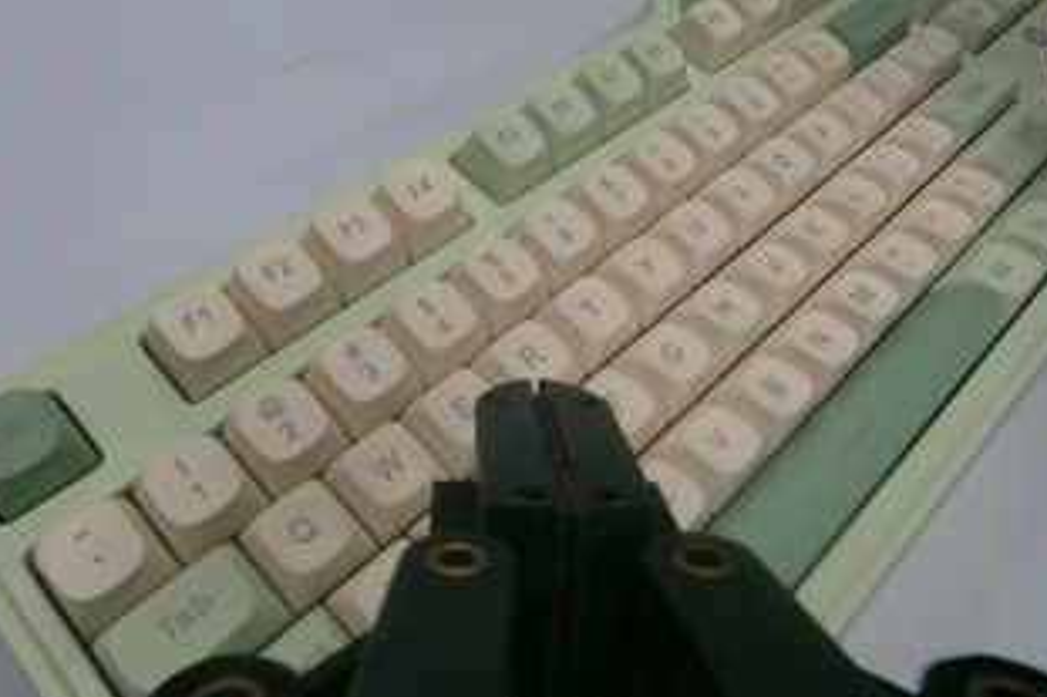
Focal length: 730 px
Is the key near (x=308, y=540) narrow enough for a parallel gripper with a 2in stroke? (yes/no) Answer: Yes.
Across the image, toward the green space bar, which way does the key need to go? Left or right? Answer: Right.
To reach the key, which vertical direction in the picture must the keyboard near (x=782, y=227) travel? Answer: Down.
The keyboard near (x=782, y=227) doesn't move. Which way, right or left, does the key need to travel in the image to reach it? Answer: Right.
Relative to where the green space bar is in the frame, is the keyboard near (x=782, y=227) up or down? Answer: Up.
